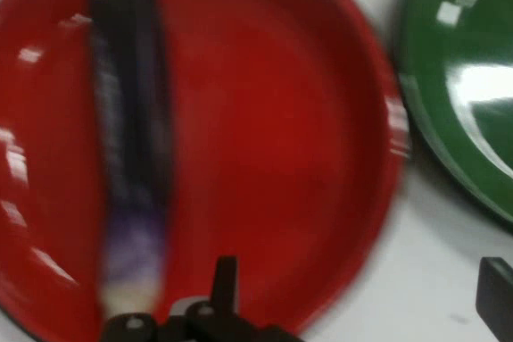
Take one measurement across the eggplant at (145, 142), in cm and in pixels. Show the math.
Physical span ~ 3.6 cm
Opposite edges: (103, 144), (173, 142)
Span in pixels = sqrt((173 - 103)**2 + (144 - 142)**2) = 70 px
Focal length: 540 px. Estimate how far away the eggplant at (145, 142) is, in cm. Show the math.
Depth = focal length * physical span / span in pixels = 540 * 3.6 / 70 = 27.8 cm
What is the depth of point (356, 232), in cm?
27.6
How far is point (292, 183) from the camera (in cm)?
29.8
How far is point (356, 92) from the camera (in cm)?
29.1
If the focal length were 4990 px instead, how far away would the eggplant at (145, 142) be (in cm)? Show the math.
Depth = focal length * physical span / span in pixels = 4990 * 3.6 / 70 = 256.6 cm
